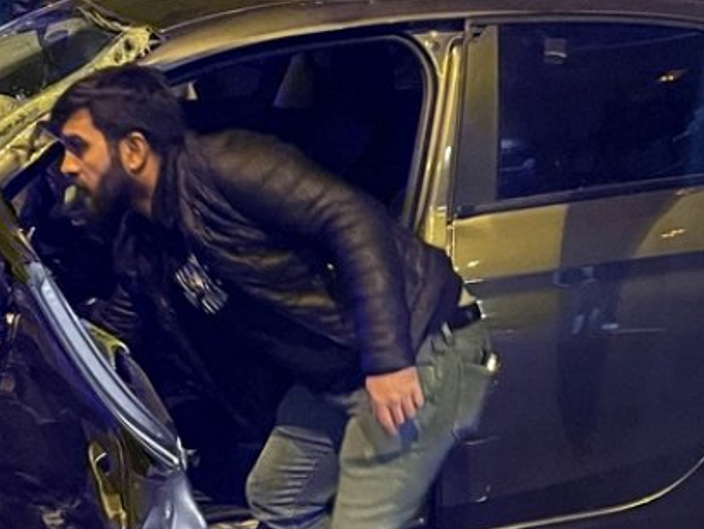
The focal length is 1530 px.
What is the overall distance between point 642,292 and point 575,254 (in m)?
0.19

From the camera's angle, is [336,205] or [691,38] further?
[691,38]

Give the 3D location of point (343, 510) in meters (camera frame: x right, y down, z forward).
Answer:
(-0.01, 0.48, 2.96)

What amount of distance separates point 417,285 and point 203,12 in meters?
0.91

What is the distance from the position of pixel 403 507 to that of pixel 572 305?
68 cm

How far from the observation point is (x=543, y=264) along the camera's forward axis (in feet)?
11.0

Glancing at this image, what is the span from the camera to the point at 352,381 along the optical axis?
2.93 metres

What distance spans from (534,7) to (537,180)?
39 centimetres

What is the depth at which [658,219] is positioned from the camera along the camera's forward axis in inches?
136

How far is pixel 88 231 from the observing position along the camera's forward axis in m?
3.38

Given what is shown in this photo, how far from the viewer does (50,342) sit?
2691 millimetres

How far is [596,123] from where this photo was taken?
11.3 ft

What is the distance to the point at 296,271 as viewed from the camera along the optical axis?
285 centimetres

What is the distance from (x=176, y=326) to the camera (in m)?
3.09

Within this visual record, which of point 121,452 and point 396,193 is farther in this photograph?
point 396,193

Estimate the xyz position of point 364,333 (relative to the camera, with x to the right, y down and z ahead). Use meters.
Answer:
(0.02, 0.12, 2.75)

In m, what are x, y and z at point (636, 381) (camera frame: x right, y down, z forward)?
(0.66, 0.27, 3.47)

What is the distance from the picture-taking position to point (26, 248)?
2.66 meters

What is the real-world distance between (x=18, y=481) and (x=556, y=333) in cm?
117

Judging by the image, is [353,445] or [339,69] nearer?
[353,445]

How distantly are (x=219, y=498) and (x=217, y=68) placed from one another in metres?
0.97
